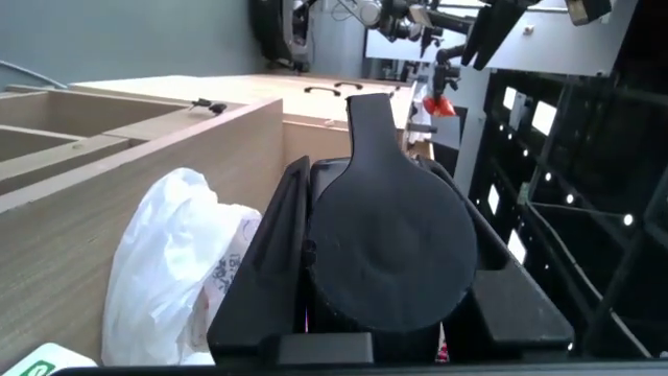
Prompt: How far from the camera would you say the spot at pixel (114, 104) is? [cm] Roughly is fine. Digits only.
Response: 79

Prompt: closest to cam between the spot at pixel (95, 173) and the spot at pixel (225, 30)?
Response: spot at pixel (95, 173)

Prompt: For this image, determine the depth of the spot at pixel (105, 31). [cm] Roughly is fine. Digits only.
Response: 110

Prompt: What's the camera's distance to the spot at pixel (54, 247)? [cm] Roughly is fine. Digits only.
Response: 28

Prompt: In this picture, how far from the camera is the spot at pixel (257, 118)? [cm] Roughly is fine. Digits only.
Response: 63

